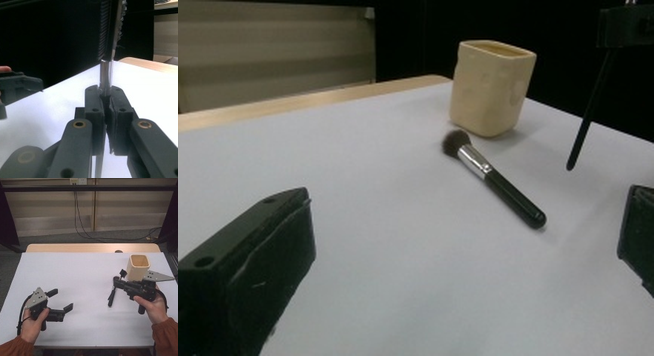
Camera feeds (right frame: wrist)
[INFO] the cup @ [490, 88] camera distance: 38.9 centimetres
[INFO] farther item, the point at [615, 49] vs the point at [454, 227]: the point at [454, 227]
[INFO] distance camera to the point at [391, 272]: 22.8 centimetres
[INFO] depth diff the point at [593, 131] - the point at [439, 282]: 27.4 centimetres
[INFO] shallower of the point at [479, 212] and the point at [180, 230]: the point at [180, 230]
[INFO] Euclidean the point at [593, 131]–the cup @ [490, 88]: 22.4 centimetres
